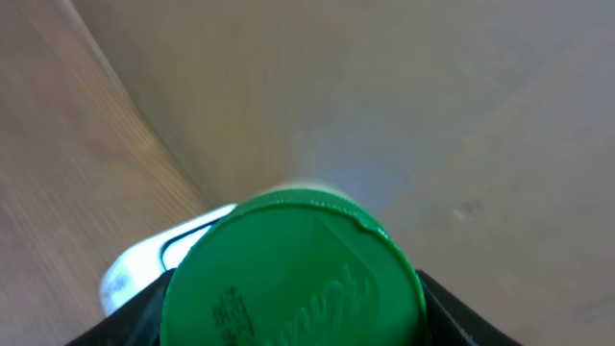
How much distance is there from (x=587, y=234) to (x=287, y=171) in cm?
23.9

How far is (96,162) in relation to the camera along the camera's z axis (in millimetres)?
336

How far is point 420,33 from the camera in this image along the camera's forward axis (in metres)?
0.228

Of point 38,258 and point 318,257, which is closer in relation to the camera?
point 318,257

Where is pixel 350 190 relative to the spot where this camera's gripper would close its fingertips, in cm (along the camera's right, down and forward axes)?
(4.2, -1.7, 19.2)

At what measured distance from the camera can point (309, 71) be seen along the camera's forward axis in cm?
28.8

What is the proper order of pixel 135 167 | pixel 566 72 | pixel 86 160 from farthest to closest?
pixel 135 167
pixel 86 160
pixel 566 72

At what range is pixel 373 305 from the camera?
0.077 meters

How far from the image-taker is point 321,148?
0.296 meters

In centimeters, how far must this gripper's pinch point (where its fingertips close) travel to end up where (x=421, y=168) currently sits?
18.2

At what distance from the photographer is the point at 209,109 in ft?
1.243

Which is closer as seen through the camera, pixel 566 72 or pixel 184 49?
pixel 566 72

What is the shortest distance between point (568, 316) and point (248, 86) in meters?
0.333

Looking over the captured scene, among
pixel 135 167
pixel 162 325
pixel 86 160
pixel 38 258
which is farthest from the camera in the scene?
pixel 135 167

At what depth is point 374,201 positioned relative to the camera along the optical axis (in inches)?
10.83

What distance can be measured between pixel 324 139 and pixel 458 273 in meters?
0.159

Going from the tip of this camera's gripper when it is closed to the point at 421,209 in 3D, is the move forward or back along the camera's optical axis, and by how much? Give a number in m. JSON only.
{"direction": "forward", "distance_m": 0.159}

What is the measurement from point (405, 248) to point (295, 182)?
0.124 metres

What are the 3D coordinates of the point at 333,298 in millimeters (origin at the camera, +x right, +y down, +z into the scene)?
(7, 31, 77)

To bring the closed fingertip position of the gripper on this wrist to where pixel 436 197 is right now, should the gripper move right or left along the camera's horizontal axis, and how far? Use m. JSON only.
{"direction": "right", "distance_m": 0.104}

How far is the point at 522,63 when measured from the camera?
0.650ft

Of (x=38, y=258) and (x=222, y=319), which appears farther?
(x=38, y=258)

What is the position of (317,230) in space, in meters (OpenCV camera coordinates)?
(0.003, 0.014, 0.077)

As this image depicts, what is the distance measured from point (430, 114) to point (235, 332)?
21.1 centimetres

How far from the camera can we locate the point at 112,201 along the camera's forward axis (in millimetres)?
319

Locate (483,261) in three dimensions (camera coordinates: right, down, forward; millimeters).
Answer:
(136, 69, 236)
